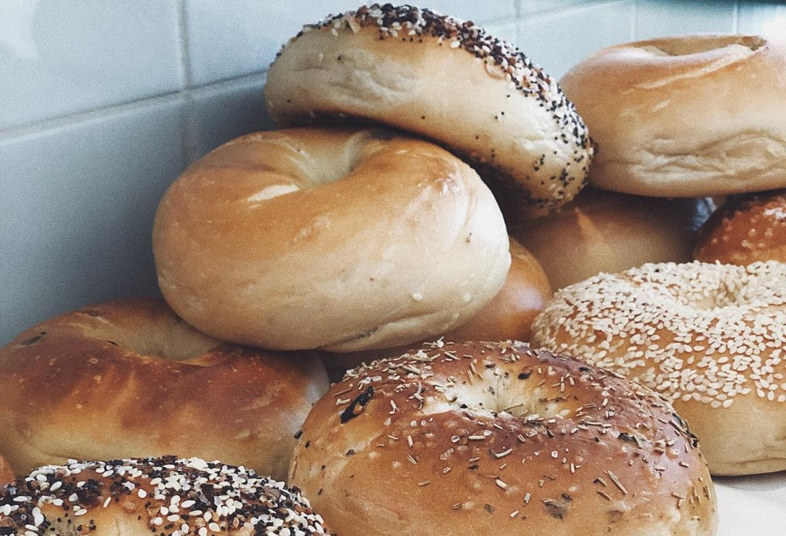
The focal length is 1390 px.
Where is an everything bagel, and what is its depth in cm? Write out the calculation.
Location: (465, 89)
Edges: (291, 39), (590, 155)
Size in the image = √((590 − 291)² + (155 − 39)²) = 321 px
Actual size ≈ 10.3 cm
Depth = focal length × actual size ÷ size in the image = 1390 × 10.3 ÷ 321 = 44.6 cm
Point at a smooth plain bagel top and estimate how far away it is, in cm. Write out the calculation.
Location: (329, 242)
Edges: (153, 242), (505, 239)
Size in the image = √((505 − 153)² + (242 − 239)²) = 352 px
Actual size ≈ 10.7 cm
Depth = focal length × actual size ÷ size in the image = 1390 × 10.7 ÷ 352 = 42.3 cm
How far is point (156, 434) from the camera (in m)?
0.402
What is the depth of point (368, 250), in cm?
41.0
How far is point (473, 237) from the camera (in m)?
0.427
